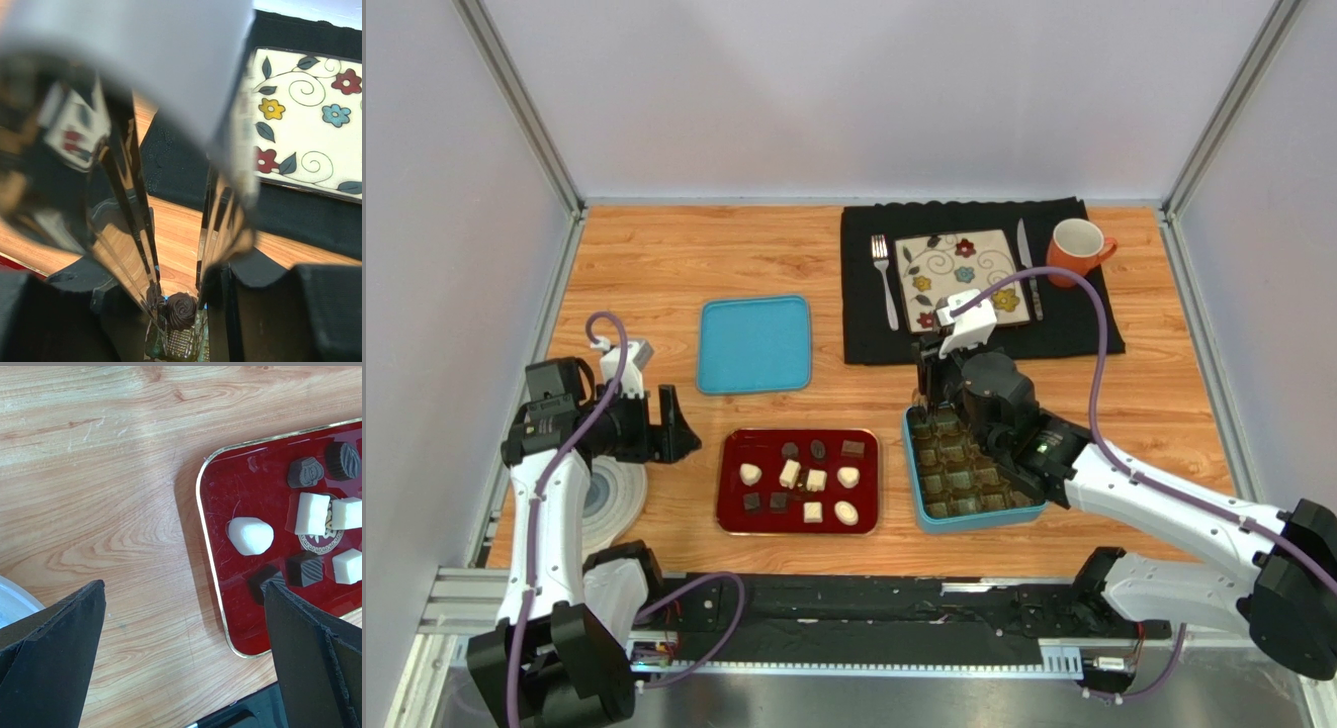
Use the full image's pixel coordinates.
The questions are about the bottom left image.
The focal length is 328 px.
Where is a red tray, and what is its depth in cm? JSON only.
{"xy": [252, 479], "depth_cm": 25.7}
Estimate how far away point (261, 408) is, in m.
0.252
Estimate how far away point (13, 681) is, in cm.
7.0
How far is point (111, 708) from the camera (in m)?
0.249
